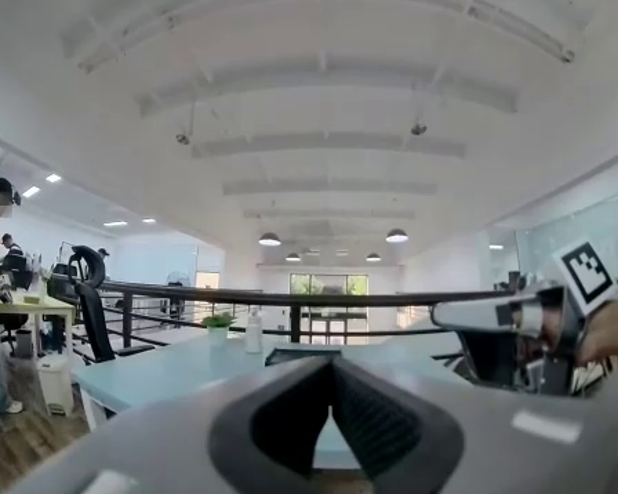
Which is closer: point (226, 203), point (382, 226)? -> Point (226, 203) sits closer.
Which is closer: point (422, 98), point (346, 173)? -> Point (422, 98) sits closer.
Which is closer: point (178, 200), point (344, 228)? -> Point (178, 200) sits closer.
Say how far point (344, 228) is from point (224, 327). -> Close to 20.1 feet.
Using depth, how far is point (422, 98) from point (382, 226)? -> Approximately 14.3 feet.
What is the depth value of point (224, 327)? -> About 3.2 feet.
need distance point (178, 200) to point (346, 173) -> Roughly 12.1 feet in a straight line.
